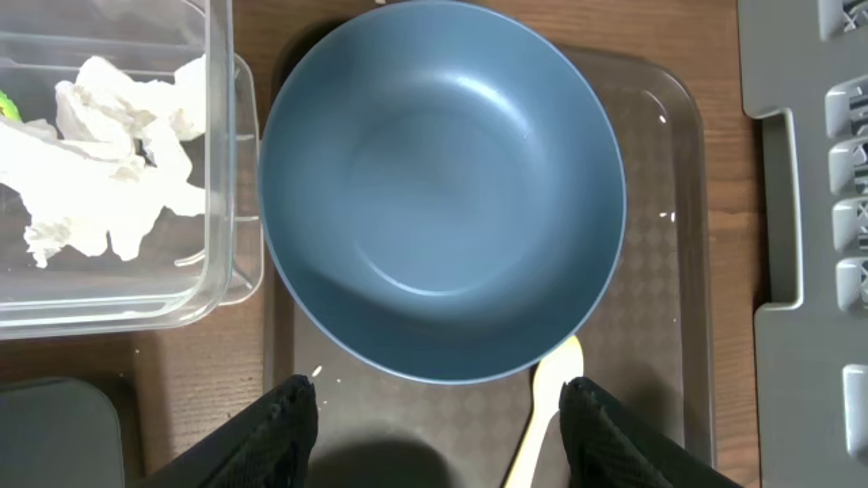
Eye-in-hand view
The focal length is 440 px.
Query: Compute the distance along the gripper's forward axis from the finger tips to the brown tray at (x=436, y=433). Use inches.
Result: 5 in more.
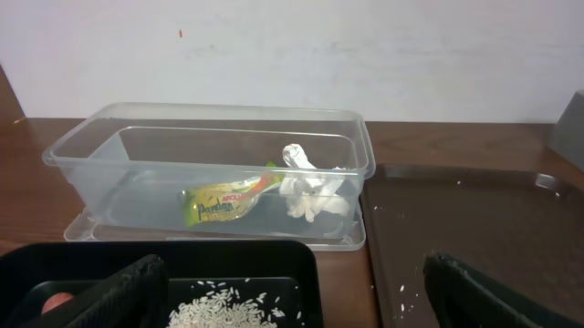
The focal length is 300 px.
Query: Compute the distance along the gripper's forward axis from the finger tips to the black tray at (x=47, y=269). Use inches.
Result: 5 in more.
